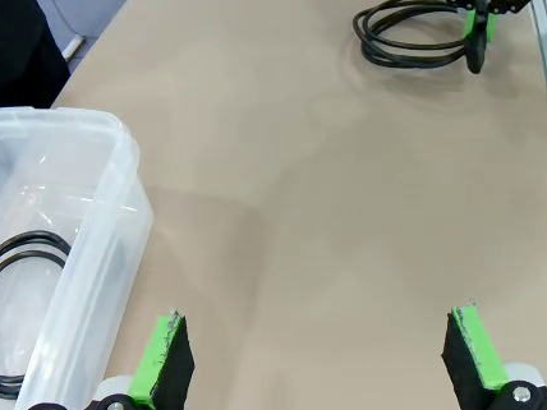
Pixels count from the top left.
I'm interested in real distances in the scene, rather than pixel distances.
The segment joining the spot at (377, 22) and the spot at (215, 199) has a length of 30.2 cm.
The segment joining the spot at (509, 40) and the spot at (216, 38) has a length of 37.3 cm.
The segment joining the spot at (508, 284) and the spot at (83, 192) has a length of 40.4 cm.
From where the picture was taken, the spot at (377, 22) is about 53.2 cm away.
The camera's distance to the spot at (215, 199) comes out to 43.5 cm.
